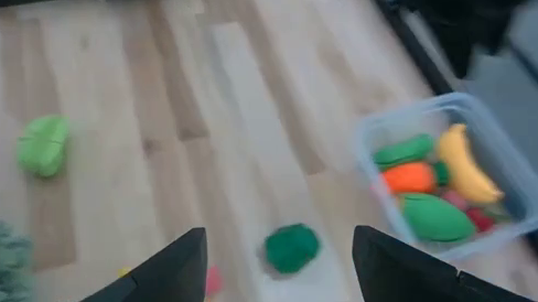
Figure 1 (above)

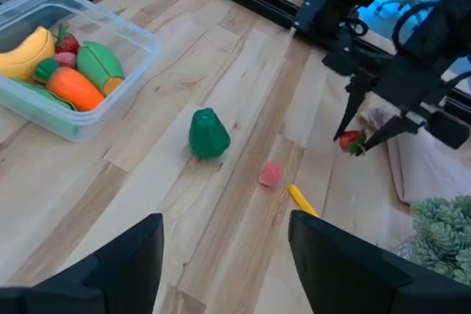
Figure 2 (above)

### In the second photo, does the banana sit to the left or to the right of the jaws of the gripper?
left

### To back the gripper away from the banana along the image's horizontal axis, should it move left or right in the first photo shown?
left

